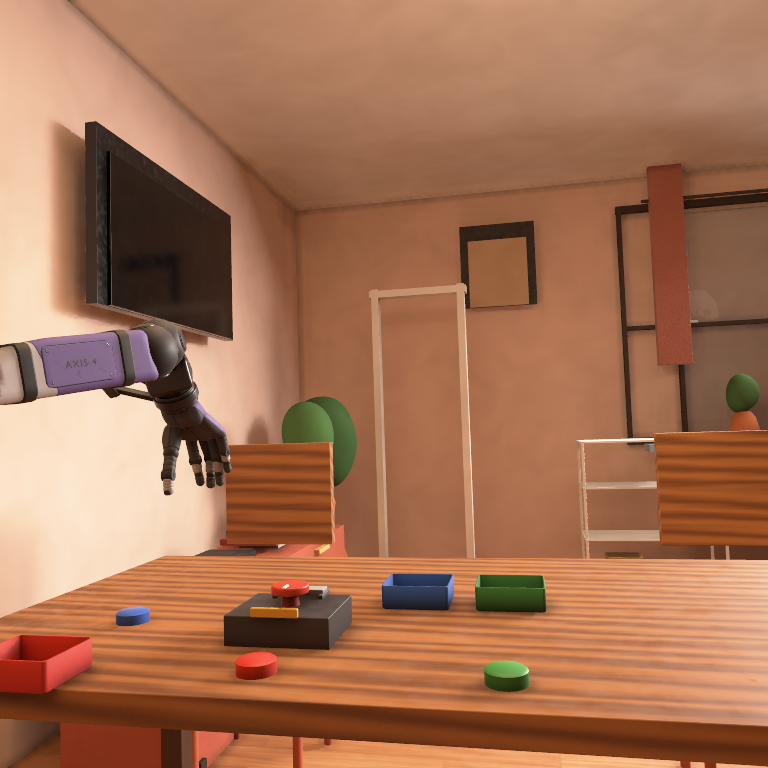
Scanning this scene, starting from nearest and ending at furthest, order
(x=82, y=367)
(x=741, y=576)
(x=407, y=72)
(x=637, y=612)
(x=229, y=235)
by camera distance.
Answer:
(x=82, y=367) < (x=637, y=612) < (x=741, y=576) < (x=407, y=72) < (x=229, y=235)

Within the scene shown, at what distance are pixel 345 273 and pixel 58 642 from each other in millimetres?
4501

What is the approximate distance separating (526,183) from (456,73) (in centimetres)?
175.0

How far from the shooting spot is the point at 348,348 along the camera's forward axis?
531.6cm

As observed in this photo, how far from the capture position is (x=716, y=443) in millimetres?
2155

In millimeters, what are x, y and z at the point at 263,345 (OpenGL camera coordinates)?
(-832, 266, -4665)

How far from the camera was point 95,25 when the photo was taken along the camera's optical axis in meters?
2.904

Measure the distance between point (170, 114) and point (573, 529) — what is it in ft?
12.351

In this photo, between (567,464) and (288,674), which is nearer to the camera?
(288,674)

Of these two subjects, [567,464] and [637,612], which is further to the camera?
[567,464]

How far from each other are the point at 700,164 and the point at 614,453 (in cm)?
212.1

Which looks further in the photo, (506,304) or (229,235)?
(506,304)

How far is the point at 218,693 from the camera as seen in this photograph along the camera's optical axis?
0.911 meters

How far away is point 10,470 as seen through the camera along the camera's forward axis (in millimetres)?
2317

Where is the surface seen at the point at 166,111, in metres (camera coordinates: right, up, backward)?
(-1.122, 1.406, -3.483)

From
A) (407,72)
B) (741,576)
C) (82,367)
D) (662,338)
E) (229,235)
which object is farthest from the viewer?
(662,338)

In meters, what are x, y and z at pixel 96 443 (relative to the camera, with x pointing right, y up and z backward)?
(-1.188, -0.246, -2.790)

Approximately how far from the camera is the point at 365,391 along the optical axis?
5270 millimetres

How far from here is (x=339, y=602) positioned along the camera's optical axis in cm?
117.1

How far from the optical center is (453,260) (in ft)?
17.018

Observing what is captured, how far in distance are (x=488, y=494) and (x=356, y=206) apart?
2470 millimetres

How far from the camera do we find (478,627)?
3.830ft

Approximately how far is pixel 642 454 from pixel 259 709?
4.438 meters
